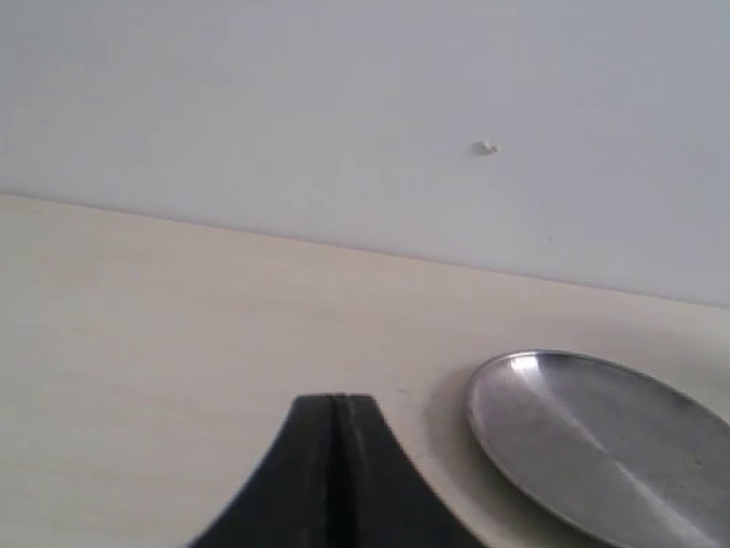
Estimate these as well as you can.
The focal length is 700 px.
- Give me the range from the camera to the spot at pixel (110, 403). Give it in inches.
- 17.0 inches.
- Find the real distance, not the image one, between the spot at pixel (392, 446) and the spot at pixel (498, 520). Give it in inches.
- 13.5 inches.
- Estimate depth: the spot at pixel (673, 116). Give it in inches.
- 25.3 inches.
